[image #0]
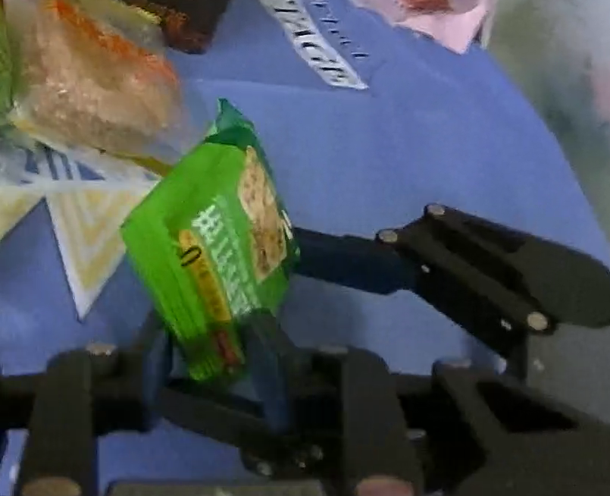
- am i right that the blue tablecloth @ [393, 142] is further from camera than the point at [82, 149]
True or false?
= True
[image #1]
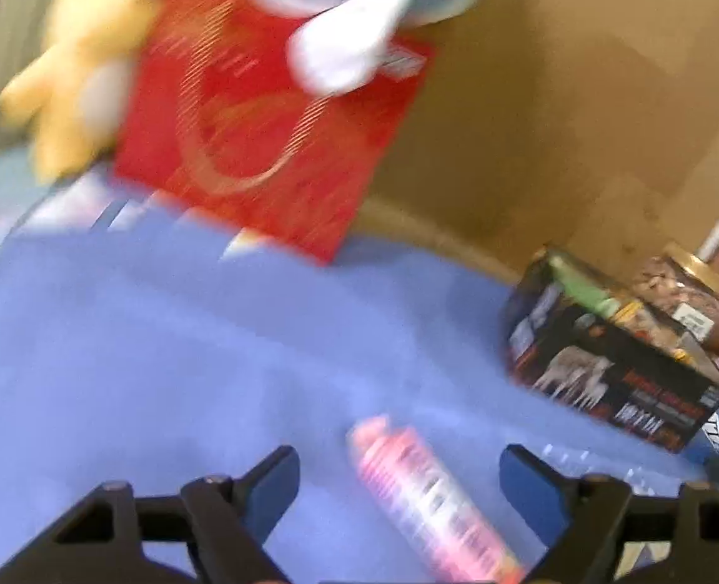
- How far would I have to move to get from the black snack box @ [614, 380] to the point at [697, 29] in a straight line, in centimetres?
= 38.2
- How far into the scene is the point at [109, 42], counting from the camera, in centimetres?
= 28.1
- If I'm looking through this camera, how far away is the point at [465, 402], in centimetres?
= 29.0
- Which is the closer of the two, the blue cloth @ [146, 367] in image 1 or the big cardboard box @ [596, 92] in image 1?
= blue cloth
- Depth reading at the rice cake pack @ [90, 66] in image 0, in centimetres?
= 17.7
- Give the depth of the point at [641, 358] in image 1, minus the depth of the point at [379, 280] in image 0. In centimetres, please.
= 8.5
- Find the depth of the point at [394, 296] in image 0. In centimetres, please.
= 25.0
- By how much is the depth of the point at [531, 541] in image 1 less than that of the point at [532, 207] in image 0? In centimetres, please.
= 18.9
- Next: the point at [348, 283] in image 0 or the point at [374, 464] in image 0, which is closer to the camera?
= point at [374, 464] in image 0
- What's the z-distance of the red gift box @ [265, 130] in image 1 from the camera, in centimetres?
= 32.3
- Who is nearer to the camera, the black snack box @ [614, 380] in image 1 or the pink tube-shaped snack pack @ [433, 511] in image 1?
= pink tube-shaped snack pack
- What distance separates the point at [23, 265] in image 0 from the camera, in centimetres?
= 15.2
